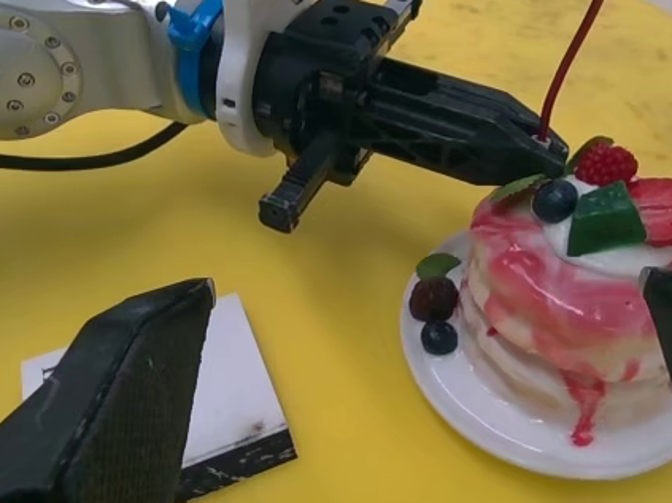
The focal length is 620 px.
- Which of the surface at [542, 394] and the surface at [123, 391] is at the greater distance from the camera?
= surface at [542, 394]
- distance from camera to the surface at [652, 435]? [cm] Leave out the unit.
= 21
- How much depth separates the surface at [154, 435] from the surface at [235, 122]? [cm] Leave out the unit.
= 15
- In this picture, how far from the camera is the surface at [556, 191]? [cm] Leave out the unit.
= 19
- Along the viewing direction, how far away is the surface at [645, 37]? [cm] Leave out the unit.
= 42
